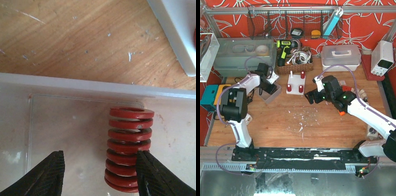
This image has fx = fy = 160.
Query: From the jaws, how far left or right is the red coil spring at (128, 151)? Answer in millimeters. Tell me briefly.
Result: Best guess: 17mm to the right.
